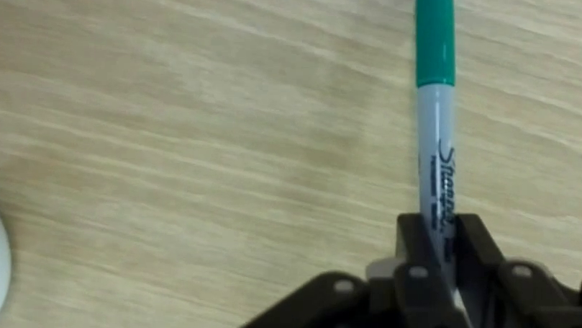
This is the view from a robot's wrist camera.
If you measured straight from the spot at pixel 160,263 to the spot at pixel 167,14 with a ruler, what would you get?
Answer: Roughly 9.8 cm
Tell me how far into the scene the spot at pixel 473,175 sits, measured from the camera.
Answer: Roughly 19.8 cm
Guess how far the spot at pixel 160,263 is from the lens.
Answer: Roughly 22.2 cm
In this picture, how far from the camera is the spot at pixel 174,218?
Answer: Roughly 21.7 cm
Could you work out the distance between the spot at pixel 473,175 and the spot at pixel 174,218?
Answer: Roughly 11.9 cm
